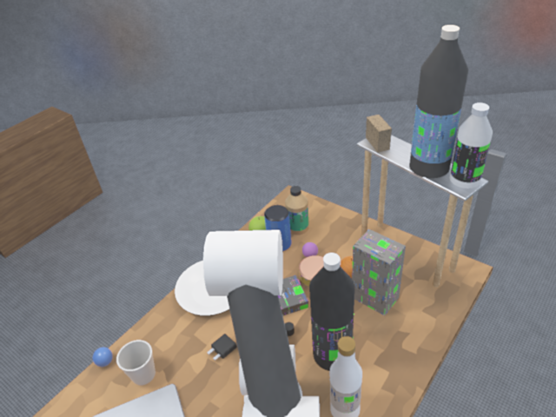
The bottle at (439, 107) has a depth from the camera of 0.948 metres.
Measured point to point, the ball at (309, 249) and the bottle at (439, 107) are 0.515 metres apart.
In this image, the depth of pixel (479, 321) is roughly 2.155 metres.
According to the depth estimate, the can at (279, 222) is 1.273 metres from the camera.
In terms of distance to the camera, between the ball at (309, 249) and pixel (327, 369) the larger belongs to the ball at (309, 249).
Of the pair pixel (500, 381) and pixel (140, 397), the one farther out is pixel (500, 381).
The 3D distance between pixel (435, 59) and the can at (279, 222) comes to 0.561 metres.
